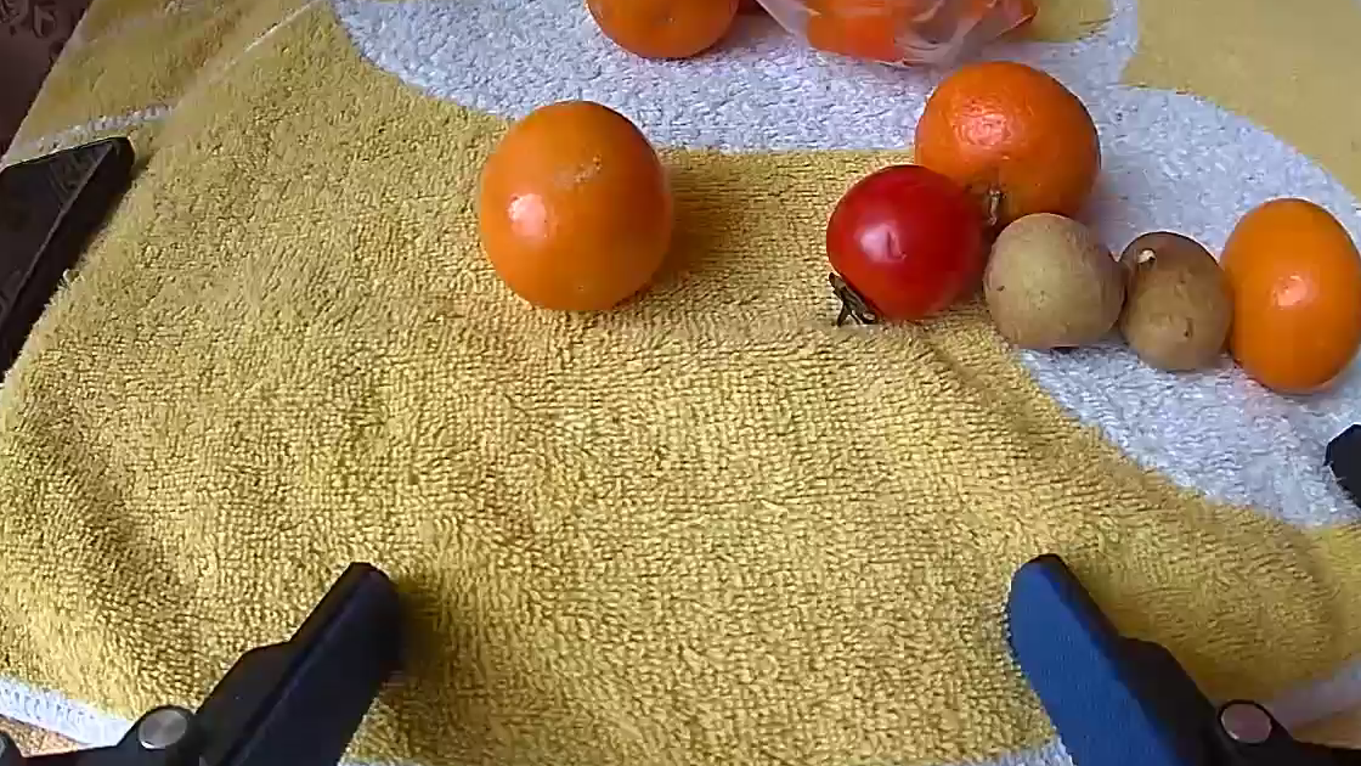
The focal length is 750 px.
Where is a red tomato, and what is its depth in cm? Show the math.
Position in the image: (904, 241)
Endpoints: (852, 186), (969, 298)
Apparent size = √((969 - 852)² + (298 - 186)²) = 162 px
Actual size ≈ 3.0 cm
Distance from the camera = focal length · actual size / apparent size = 750 · 3.0 / 162 = 13.9 cm
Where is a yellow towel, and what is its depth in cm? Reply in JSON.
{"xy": [589, 474], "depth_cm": 12.0}
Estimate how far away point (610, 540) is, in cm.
11.4
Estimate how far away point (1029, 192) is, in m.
0.134
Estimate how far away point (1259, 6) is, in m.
0.233
